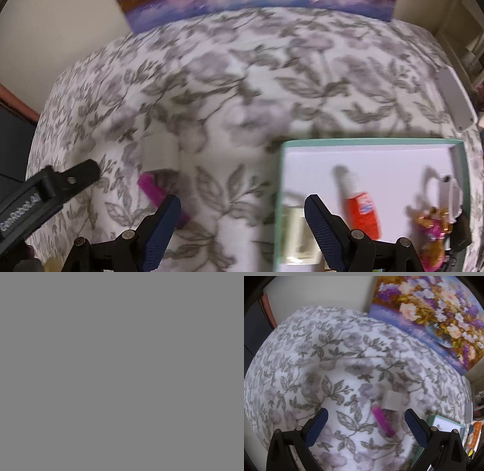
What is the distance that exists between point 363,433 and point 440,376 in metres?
0.325

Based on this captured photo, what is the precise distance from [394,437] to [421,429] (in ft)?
0.486

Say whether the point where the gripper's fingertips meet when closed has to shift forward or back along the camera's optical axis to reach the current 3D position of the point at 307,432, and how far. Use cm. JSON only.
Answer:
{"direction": "back", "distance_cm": 7.1}

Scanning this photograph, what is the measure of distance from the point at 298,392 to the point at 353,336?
0.763ft

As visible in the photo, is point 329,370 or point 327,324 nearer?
point 329,370

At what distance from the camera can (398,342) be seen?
0.285m

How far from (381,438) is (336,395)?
144 millimetres

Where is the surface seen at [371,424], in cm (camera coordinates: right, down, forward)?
(1.3, 9.6, 19.0)

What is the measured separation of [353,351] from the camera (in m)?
0.249

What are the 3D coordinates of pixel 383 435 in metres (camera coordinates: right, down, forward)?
(0.041, 0.125, 0.183)

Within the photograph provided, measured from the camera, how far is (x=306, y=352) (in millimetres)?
229

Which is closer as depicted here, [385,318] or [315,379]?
[315,379]

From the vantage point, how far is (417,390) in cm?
22.9

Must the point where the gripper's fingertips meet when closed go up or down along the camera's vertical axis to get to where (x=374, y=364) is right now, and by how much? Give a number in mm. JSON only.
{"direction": "up", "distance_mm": 81}

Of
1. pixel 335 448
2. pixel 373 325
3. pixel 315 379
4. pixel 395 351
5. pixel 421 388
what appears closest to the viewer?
pixel 335 448

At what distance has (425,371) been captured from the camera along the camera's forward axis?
252mm

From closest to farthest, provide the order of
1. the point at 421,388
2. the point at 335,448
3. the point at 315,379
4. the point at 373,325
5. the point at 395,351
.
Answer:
the point at 335,448, the point at 315,379, the point at 421,388, the point at 395,351, the point at 373,325

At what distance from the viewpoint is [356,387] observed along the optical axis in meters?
0.215

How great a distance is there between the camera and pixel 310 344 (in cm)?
24.1

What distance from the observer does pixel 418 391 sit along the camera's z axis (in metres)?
0.228

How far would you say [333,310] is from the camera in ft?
1.066

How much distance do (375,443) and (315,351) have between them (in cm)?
29.3

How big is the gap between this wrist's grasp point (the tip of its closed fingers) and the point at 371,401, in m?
0.080

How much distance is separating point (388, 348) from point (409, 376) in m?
0.105

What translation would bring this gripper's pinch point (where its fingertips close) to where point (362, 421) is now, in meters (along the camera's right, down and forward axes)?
(-0.006, 0.053, 0.060)

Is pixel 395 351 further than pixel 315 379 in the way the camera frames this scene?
Yes

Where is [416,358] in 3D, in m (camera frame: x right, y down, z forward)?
(0.170, -0.075, 0.270)
